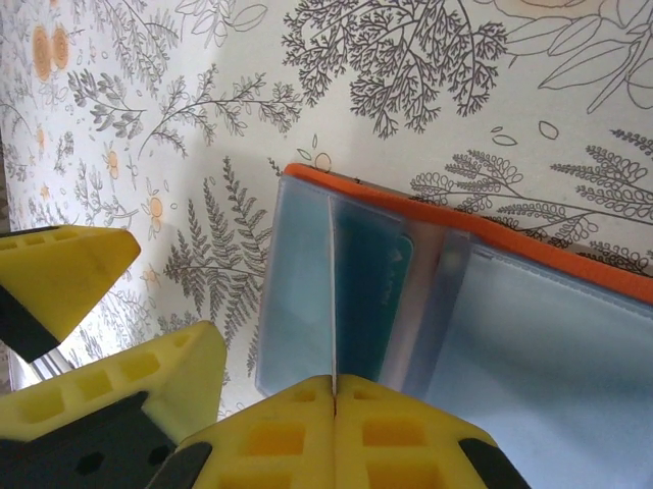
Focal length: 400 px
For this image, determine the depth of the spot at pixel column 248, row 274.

179 mm

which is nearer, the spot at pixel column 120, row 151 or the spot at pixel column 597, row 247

The spot at pixel column 597, row 247

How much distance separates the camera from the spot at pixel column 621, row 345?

85 mm

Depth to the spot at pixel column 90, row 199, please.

284 mm

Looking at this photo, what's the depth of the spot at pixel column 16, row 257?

173 mm

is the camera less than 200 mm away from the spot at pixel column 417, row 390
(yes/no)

Yes

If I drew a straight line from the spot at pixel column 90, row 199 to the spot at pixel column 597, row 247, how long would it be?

304 mm

